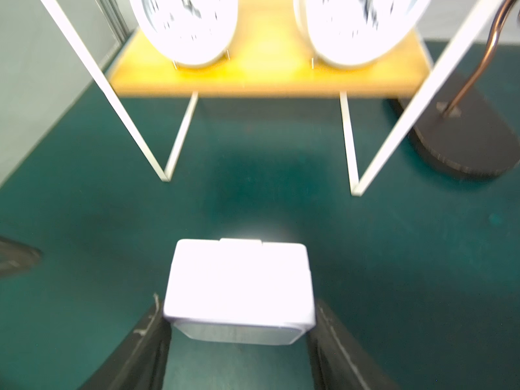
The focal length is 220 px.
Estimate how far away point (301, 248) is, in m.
0.090
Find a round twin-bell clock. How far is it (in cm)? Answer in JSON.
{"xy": [188, 29], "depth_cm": 18.5}
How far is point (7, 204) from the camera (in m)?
0.379
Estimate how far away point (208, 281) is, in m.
0.084
